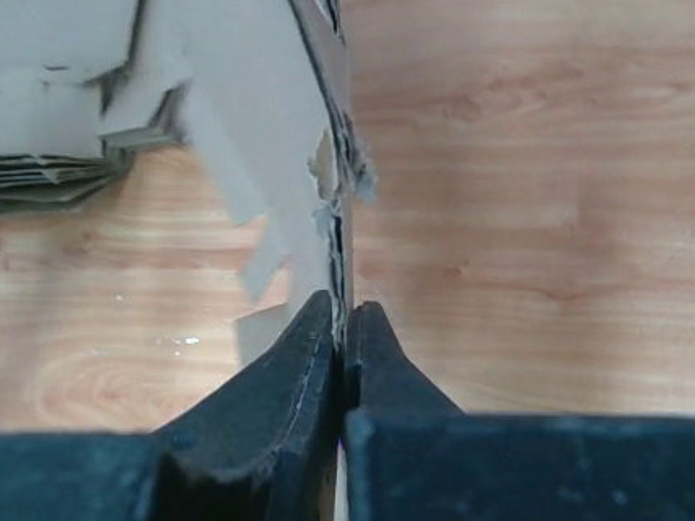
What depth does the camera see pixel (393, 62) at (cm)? 43.7 cm
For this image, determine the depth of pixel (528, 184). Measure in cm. 38.6 cm
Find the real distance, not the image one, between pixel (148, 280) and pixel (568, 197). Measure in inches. 11.0 in
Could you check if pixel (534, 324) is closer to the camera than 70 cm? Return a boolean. true
